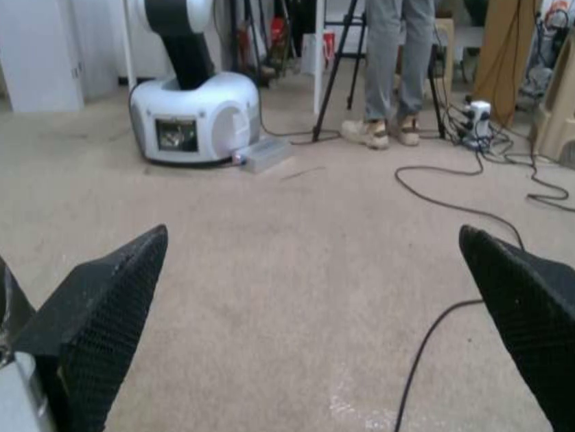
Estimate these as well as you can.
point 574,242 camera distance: 1.042 metres
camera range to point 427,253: 0.946 metres
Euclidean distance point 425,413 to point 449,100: 2.114 metres
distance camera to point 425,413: 0.580 metres
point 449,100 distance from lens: 2.306 metres
